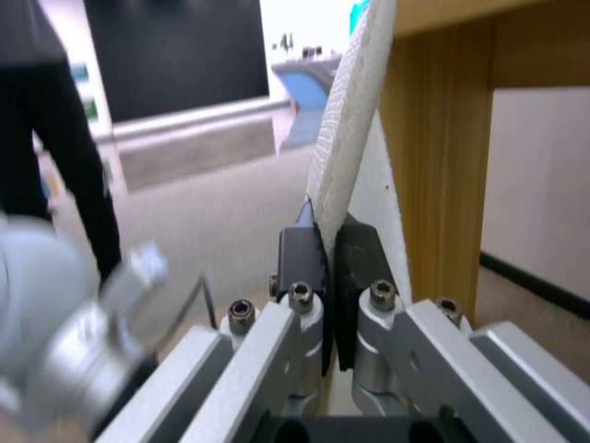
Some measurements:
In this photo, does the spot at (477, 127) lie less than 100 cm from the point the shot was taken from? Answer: Yes
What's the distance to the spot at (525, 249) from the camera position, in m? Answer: It's about 1.078 m away.
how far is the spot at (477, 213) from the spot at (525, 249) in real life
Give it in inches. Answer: Just about 15.4 in.
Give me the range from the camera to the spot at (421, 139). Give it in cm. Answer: Estimated at 72.1 cm.
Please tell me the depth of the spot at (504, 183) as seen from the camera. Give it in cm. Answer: Maybe 110.0 cm.
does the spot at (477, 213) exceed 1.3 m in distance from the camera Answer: No
